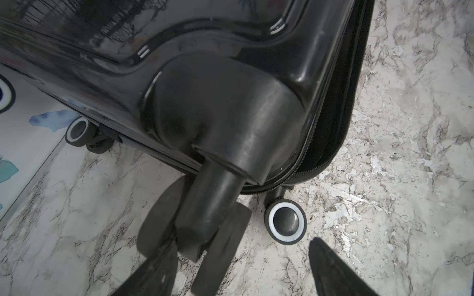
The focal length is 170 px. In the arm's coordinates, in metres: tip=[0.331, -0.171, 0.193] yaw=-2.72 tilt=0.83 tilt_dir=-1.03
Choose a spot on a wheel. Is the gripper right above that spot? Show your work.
Wheel: pixel (285, 217)
Going straight down, the gripper lands at: (238, 244)
Gap right in the image ≈ 0.046 m
Gap up in the image ≈ 0.012 m
Image right, in the arm's axes = (cos(yaw), sin(yaw)) = (cos(-2.72), sin(-2.72)) = (-0.912, -0.409)
Image up, in the arm's axes = (-sin(yaw), cos(yaw)) = (0.409, -0.912)
Move = gap right * image right + gap up * image up = 0.046 * (-0.912, -0.409) + 0.012 * (0.409, -0.912) = (-0.037, -0.030) m
New position = tip + move = (0.331, -0.171) + (-0.037, -0.030) = (0.294, -0.201) m
Length of the move = sqrt((-0.037)^2 + (-0.030)^2) = 0.048 m
Lined up (within 0.02 m)? 0.048 >= 0.02, so no
